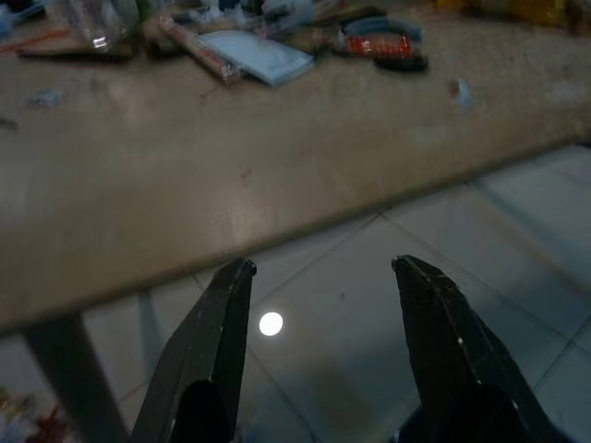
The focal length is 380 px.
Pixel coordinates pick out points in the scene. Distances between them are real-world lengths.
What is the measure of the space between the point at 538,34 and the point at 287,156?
254 millimetres

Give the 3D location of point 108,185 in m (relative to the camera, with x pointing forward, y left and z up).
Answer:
(0.214, 0.110, 0.019)

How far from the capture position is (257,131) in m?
0.239

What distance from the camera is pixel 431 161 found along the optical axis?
0.197 meters

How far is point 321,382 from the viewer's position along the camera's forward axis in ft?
2.808

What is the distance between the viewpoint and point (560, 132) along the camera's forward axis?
205mm

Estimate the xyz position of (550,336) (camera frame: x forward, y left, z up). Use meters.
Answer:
(0.875, -0.569, -0.271)

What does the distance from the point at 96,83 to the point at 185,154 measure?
0.176 m

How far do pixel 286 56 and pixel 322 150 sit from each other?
14.3cm

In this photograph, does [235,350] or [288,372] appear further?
[288,372]

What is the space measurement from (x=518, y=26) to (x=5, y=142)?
42.0 centimetres

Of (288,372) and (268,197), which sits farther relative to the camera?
(288,372)

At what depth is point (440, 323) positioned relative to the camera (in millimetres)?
82

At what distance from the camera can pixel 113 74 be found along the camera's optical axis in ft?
1.145

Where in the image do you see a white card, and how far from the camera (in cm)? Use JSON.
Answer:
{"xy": [257, 56], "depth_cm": 31.7}

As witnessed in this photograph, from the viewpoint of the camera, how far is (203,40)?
0.352 m

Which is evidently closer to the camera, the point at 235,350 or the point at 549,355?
the point at 235,350

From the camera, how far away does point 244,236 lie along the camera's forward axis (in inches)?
6.88
